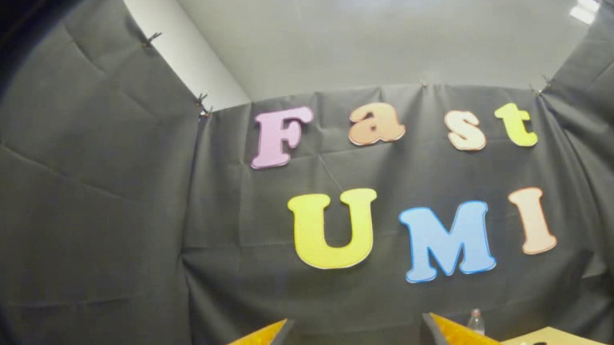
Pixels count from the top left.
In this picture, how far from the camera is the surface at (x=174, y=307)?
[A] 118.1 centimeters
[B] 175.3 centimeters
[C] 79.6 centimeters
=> C
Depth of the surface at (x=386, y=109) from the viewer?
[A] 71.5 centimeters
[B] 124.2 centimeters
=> B
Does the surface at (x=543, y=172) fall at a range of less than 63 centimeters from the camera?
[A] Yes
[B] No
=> B
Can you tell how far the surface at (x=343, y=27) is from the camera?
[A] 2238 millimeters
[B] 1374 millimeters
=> A
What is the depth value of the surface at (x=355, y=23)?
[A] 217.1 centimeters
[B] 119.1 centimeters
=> A
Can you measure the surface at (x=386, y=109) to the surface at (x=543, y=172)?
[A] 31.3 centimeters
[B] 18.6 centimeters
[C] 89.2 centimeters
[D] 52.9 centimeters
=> C
